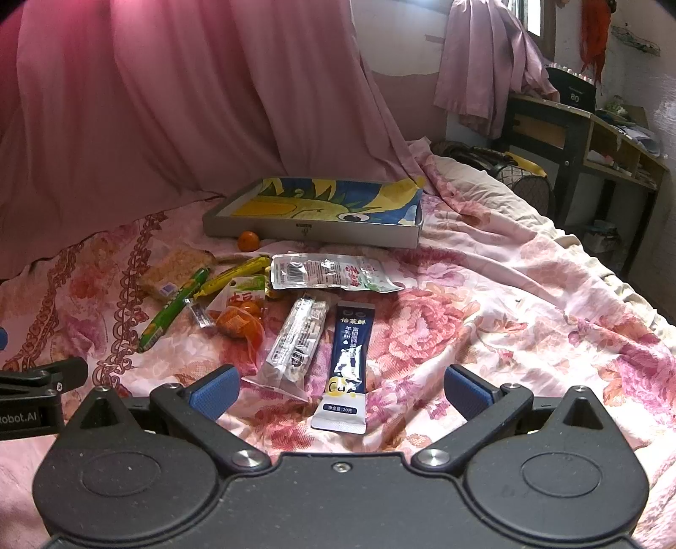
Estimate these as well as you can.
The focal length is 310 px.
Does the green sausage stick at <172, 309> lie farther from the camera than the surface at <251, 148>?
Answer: no
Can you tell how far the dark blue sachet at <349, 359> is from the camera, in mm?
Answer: around 303 mm
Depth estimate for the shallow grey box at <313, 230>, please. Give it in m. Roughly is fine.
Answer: around 0.45 m
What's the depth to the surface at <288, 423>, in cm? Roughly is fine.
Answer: around 25 cm
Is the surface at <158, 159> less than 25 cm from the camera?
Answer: no
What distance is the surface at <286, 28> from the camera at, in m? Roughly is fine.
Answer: around 0.53 m
